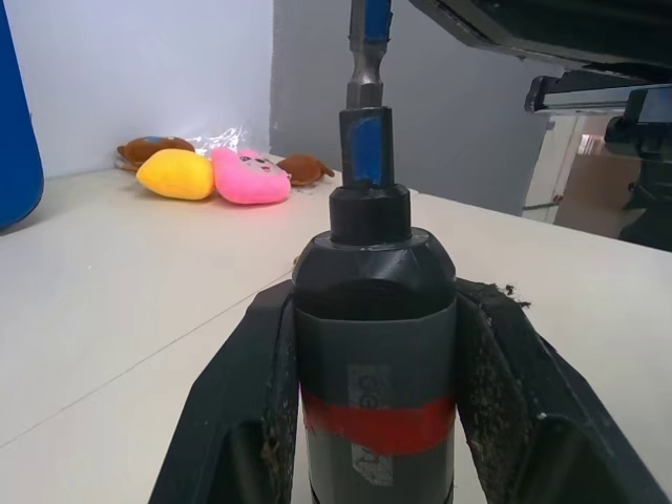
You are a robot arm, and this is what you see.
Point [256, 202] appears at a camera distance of 50.3 cm.
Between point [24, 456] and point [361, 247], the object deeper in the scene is point [24, 456].
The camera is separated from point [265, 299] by 8.4 cm.
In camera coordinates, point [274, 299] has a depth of 8.3 cm.
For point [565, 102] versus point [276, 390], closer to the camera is point [276, 390].
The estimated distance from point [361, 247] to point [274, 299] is 2.0 cm.
